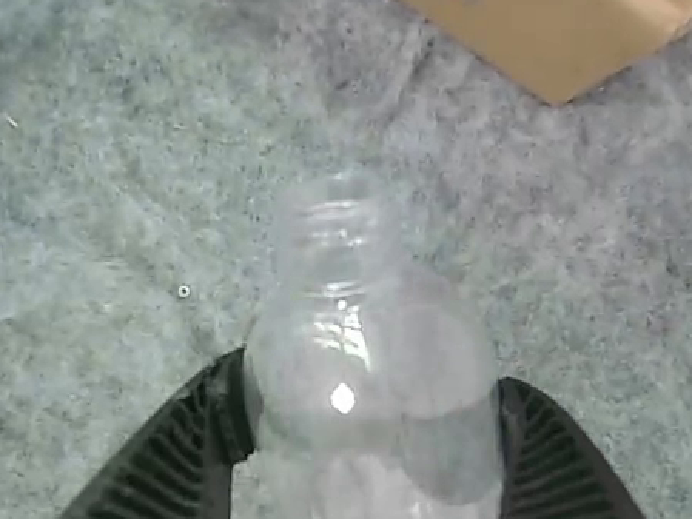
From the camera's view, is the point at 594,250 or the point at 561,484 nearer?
the point at 561,484

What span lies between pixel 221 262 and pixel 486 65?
0.084 meters

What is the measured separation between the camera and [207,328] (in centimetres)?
16.7

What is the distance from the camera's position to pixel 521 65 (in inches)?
6.54

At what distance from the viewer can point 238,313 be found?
169mm

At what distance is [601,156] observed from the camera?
0.182 m

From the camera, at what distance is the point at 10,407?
0.161 metres

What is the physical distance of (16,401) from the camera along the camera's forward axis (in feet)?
0.530

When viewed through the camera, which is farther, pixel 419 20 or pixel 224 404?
pixel 419 20

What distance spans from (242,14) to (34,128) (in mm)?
56

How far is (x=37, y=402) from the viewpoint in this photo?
16.2 centimetres

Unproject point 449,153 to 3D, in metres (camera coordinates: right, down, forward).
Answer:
(0.026, -0.027, 0.177)

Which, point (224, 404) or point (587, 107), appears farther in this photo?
point (587, 107)

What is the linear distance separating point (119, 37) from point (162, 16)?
1.1 centimetres

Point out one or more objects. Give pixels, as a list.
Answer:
- bottle (367, 370)

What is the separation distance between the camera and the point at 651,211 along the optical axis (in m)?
0.182

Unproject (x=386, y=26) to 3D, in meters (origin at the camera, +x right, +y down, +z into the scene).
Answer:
(0.010, -0.059, 0.177)

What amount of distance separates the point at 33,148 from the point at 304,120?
63 millimetres
